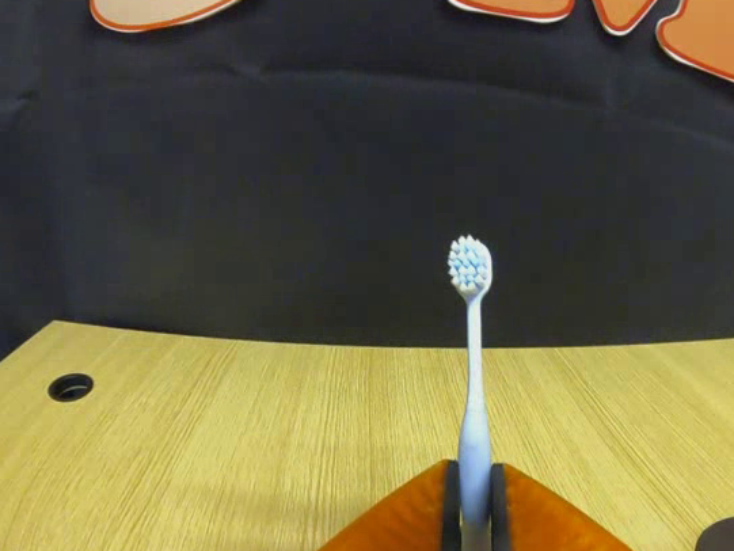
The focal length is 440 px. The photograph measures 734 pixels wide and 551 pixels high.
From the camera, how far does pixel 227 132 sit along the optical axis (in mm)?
393

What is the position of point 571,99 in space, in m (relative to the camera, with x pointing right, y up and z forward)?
(0.183, 0.193, 0.346)

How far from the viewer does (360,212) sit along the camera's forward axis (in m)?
0.422

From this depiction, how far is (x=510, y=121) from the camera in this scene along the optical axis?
36.4 centimetres

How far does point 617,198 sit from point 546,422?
0.271 meters

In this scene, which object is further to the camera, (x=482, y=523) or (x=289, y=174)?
(x=289, y=174)

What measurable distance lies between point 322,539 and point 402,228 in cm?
32.0

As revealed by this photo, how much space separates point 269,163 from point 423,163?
15.0cm

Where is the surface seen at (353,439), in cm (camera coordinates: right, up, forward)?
(-1.8, -15.8, 35.0)

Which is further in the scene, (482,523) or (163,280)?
(163,280)

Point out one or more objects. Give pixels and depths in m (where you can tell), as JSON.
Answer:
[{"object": "pale wooden desktop", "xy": [178, 462], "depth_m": 0.306}, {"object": "white slim toothbrush", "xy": [472, 367]}]

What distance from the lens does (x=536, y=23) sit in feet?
1.029

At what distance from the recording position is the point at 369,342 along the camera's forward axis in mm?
498

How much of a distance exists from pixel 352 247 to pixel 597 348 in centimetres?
33.6

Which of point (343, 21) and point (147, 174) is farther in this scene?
point (147, 174)

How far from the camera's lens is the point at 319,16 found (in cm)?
33.3

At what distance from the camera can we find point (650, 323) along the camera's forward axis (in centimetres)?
46.4

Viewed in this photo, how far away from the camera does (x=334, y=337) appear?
19.56 inches
